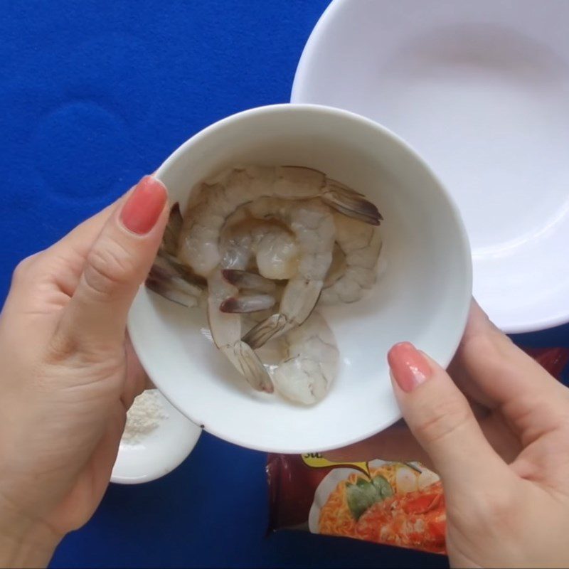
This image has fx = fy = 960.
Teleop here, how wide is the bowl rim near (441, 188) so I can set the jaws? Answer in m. 0.107
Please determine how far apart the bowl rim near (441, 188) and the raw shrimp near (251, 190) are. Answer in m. 0.065
